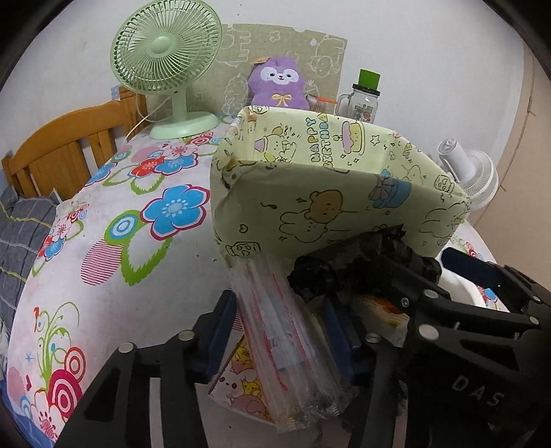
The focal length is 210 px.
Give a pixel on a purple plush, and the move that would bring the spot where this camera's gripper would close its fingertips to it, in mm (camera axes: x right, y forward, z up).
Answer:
[279,83], offset (4, 249, 389)

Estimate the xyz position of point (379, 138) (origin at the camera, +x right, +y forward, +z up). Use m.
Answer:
(0.126, 0.219, 0.127)

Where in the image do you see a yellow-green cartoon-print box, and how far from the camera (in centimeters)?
(331, 193), 10.5 centimeters

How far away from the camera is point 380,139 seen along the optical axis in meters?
0.219

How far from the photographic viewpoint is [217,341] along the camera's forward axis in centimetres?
7.6

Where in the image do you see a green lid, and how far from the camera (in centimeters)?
(370, 79), 35.4 centimeters

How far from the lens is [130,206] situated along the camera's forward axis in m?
0.216

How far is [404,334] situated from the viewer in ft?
0.300

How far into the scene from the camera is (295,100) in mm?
401

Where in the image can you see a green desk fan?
(169, 62)

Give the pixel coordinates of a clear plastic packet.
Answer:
(293, 338)

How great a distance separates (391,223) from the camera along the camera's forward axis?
0.127 metres

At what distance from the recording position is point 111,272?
15.2cm

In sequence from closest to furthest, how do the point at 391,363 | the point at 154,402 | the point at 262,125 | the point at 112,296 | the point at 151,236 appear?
the point at 391,363 < the point at 154,402 < the point at 112,296 < the point at 151,236 < the point at 262,125

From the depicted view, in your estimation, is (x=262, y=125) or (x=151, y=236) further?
(x=262, y=125)

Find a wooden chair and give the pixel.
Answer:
[62, 148]

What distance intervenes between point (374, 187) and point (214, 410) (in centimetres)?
16.3

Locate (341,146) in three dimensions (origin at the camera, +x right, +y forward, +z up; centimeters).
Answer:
(7.5, 22.7, 11.3)

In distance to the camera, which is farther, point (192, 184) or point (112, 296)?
point (192, 184)

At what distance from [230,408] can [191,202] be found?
210 millimetres

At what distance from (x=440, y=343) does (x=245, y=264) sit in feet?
0.383

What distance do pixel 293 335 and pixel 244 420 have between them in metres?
0.071

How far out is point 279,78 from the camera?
0.379m
